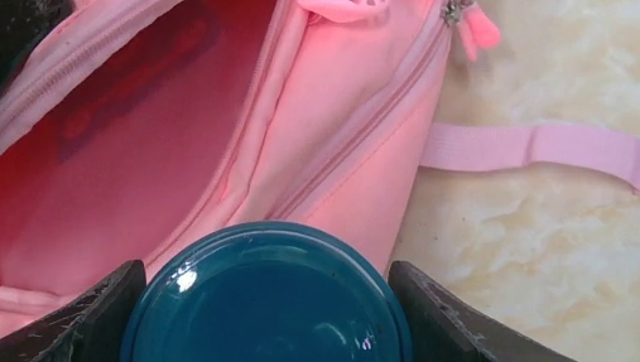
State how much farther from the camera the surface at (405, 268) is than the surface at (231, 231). By about 2.1 centimetres.
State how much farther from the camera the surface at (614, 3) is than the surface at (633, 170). By about 4.6 centimetres.
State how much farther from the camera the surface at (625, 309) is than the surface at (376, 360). By about 13.9 centimetres.
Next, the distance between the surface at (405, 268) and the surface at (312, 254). Just about 3.3 centimetres.
